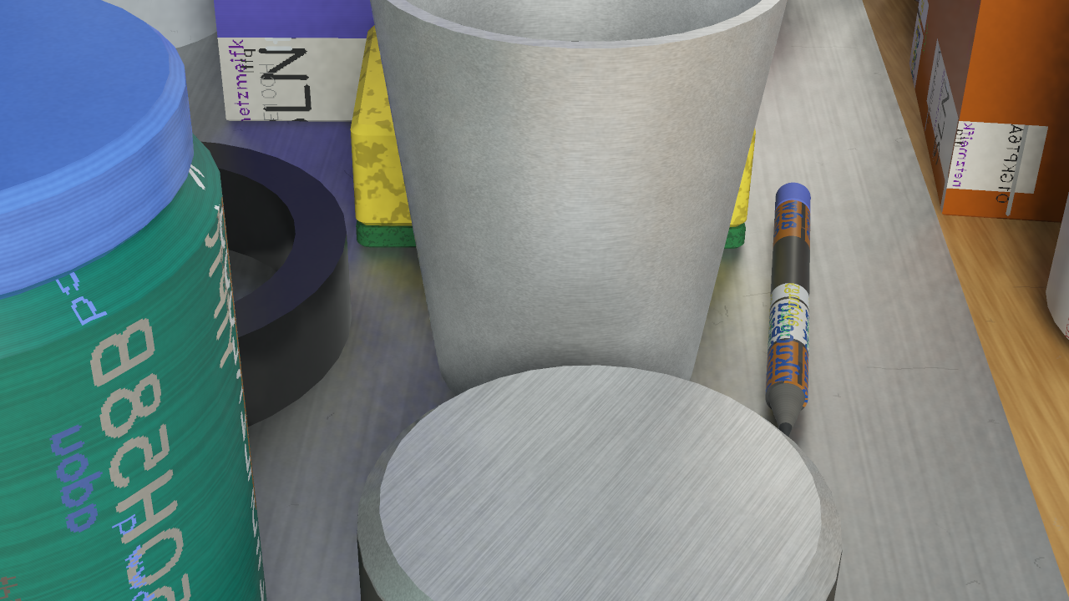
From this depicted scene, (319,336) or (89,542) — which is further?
(319,336)

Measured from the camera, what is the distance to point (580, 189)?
0.984 feet

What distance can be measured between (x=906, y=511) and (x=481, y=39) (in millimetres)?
132

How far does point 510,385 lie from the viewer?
11.83 inches

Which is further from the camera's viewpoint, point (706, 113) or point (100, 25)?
point (706, 113)

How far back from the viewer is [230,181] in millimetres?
393

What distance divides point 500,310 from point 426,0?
0.233ft

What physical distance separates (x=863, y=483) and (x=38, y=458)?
18.6 centimetres

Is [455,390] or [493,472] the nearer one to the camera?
[493,472]

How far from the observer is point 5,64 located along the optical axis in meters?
0.22

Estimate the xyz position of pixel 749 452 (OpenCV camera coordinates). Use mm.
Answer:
(39, 28, 284)

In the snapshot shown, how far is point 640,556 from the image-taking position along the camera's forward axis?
261 millimetres

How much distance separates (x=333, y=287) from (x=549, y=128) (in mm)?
86

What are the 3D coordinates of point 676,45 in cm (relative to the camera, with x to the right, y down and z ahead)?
(2.6, -4.6, 28.3)

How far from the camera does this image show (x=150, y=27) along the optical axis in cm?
23.1

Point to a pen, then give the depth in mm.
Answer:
(789, 306), 371 mm

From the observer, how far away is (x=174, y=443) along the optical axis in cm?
22.3

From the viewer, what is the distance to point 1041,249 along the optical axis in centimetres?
41.5
